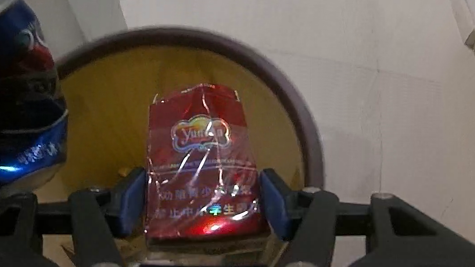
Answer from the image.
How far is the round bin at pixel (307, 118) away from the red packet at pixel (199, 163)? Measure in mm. 117
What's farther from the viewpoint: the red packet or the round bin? round bin
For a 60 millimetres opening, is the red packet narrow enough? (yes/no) yes
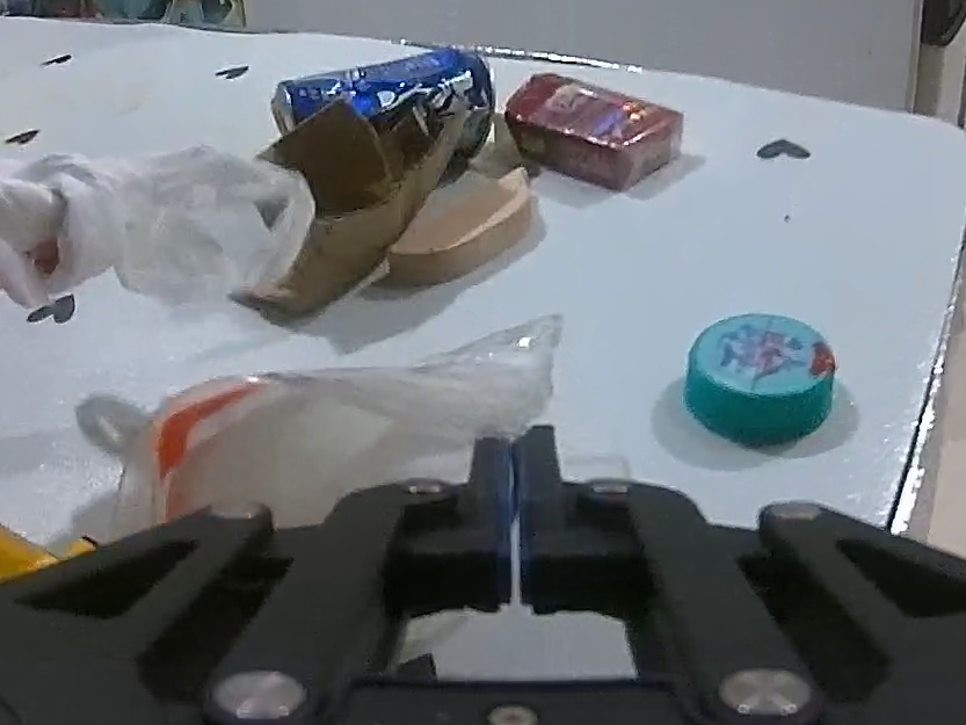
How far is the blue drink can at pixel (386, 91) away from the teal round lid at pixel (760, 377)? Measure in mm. 233
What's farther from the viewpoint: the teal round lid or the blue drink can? blue drink can
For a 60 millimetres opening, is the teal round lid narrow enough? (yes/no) yes
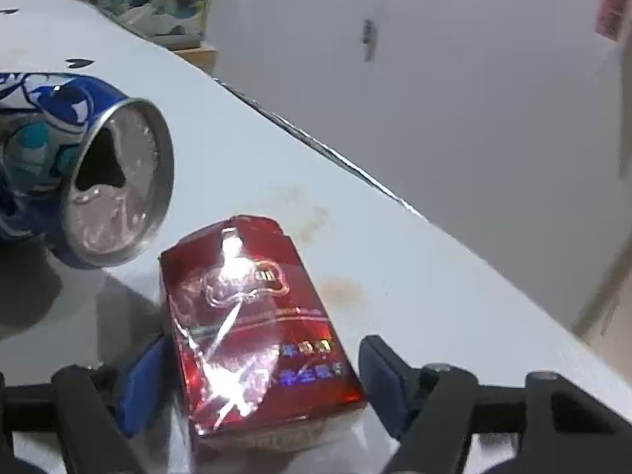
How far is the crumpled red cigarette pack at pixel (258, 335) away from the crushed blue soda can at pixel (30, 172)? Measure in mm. 77
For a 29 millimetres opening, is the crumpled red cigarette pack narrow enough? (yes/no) no
